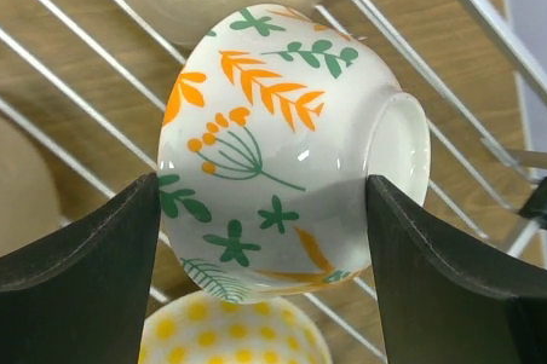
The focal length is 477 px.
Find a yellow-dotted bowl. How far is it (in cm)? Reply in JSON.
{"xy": [226, 358], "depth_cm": 20.3}
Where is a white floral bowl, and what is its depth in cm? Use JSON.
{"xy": [281, 135], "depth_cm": 14.6}
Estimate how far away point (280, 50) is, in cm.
15.9
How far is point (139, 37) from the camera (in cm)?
26.9
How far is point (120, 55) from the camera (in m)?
0.27
